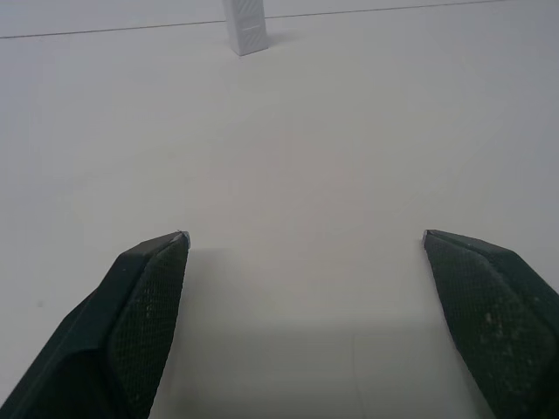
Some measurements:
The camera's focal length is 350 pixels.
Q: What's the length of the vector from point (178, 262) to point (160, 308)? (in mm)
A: 15mm.
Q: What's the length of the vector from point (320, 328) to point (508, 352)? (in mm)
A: 43mm.
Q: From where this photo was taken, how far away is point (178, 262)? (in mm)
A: 88mm.
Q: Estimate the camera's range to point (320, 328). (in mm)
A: 91mm.
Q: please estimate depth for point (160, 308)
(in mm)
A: 76mm.
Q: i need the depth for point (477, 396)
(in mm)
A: 81mm.
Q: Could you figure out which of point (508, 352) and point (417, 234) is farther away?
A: Point (417, 234).
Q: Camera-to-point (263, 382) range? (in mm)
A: 84mm.
